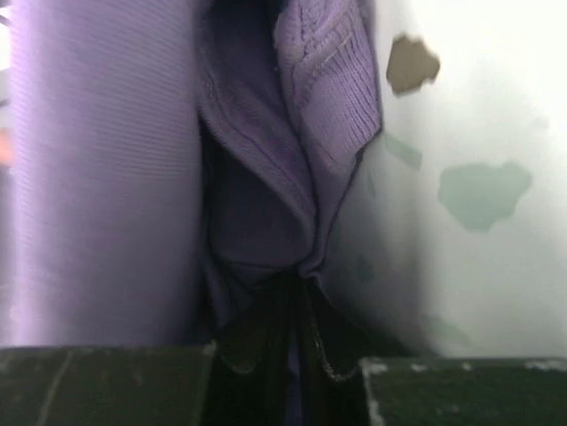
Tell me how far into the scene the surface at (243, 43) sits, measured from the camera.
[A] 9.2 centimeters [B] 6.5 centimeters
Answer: [A] 9.2 centimeters
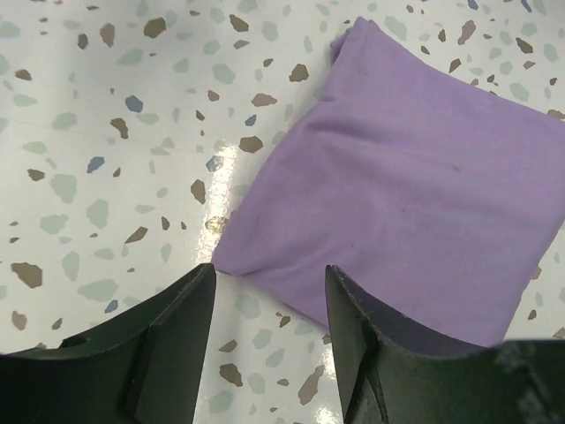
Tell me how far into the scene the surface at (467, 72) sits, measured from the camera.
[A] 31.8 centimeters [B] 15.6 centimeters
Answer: [A] 31.8 centimeters
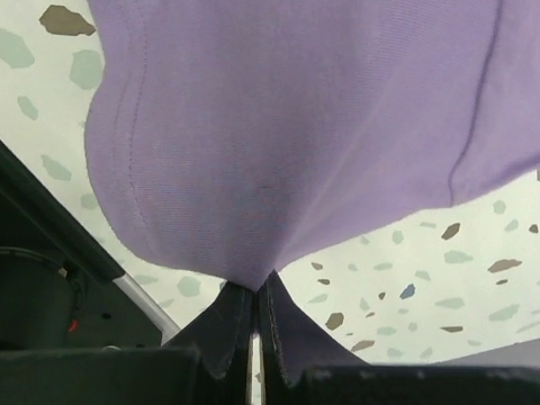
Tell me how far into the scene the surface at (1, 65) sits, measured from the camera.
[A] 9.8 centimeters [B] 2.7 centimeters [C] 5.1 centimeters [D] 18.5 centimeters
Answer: [D] 18.5 centimeters
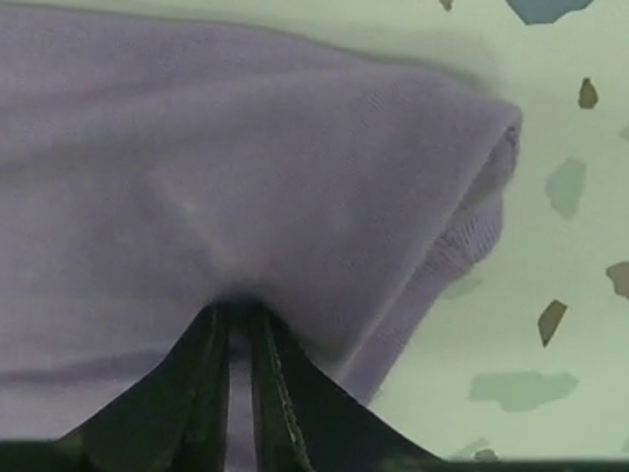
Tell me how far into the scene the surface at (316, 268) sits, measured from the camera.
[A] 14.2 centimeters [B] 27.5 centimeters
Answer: [A] 14.2 centimeters
